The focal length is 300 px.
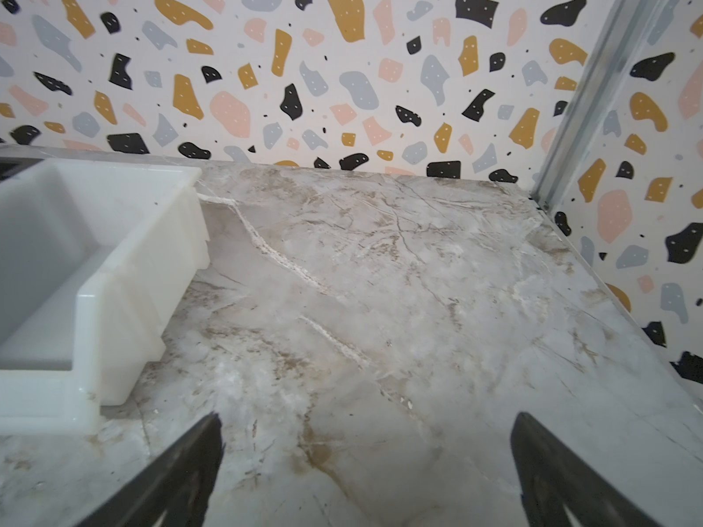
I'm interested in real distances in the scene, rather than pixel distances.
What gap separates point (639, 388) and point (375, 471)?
8.23 inches

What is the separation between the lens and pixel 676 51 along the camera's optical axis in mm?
299

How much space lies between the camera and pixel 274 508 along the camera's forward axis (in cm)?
15.6

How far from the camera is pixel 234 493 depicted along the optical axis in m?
0.160

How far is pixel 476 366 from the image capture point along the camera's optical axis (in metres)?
0.220

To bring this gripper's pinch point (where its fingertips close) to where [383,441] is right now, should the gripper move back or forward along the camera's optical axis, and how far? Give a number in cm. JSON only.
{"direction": "forward", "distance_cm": 8.6}

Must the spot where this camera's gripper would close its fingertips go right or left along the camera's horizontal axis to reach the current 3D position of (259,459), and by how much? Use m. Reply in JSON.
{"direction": "left", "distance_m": 0.056}

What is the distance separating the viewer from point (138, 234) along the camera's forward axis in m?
0.185

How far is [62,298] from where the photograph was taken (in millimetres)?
240

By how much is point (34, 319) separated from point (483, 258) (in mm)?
386

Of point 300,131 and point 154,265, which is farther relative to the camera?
point 300,131

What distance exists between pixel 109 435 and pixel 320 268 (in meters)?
0.180

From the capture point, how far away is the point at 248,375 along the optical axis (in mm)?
207

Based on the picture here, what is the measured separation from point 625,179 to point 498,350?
0.999 ft

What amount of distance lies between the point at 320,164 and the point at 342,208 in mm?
140

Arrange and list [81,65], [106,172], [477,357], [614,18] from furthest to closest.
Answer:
[81,65], [614,18], [106,172], [477,357]

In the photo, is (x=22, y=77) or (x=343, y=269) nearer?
(x=343, y=269)

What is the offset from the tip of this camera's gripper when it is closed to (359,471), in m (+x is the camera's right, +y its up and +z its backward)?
(0.001, -0.061, -0.074)

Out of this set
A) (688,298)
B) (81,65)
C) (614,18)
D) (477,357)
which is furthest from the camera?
(81,65)

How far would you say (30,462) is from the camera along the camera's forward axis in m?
0.169

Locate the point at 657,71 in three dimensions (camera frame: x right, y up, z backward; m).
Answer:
(0.353, 0.207, -0.317)

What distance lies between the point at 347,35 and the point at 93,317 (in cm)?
39.7

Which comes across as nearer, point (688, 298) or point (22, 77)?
point (688, 298)

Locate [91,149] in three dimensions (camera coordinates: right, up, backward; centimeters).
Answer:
(-40.9, 17.0, -48.7)

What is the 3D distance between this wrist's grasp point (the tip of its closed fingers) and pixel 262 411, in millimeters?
119

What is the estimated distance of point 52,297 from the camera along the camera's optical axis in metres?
0.241

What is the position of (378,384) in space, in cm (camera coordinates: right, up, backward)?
(2.0, -7.9, -20.8)
